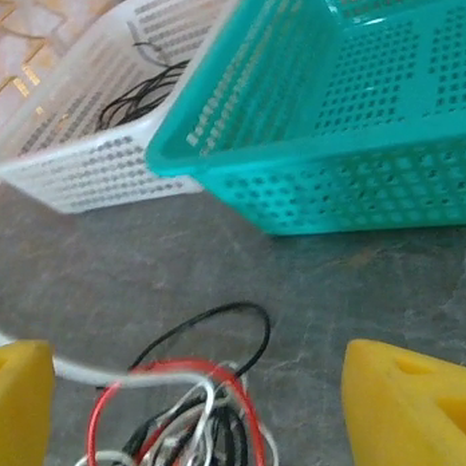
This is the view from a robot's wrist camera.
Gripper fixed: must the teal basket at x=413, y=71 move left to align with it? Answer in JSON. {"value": true}
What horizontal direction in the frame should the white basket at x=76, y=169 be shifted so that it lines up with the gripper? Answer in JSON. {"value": "right"}
